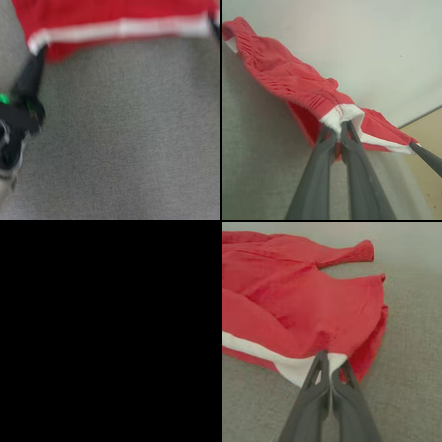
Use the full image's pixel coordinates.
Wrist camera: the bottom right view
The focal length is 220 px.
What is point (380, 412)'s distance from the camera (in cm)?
15.1

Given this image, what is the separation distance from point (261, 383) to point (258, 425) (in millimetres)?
33

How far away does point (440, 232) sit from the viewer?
0.378 metres

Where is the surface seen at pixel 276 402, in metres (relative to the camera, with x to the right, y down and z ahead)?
(-0.042, 0.053, 0.161)

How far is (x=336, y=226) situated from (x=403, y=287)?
10.02 inches

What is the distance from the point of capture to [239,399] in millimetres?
165

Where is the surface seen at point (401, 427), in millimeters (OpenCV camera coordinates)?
(49, 66, 144)

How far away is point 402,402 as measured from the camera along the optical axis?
155 millimetres

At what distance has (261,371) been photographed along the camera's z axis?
0.587 ft

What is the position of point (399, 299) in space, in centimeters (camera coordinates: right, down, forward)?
(7.1, -3.4, 22.7)

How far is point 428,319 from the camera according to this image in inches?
8.12

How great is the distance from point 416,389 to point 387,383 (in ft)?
0.072

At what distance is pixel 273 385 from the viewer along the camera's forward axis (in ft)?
0.559

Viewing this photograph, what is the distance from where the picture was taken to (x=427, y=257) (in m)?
0.417

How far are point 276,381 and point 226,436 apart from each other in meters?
0.051

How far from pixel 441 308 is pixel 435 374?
80 millimetres

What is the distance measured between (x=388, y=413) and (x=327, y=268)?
0.634 feet

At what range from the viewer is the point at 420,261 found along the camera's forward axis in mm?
427
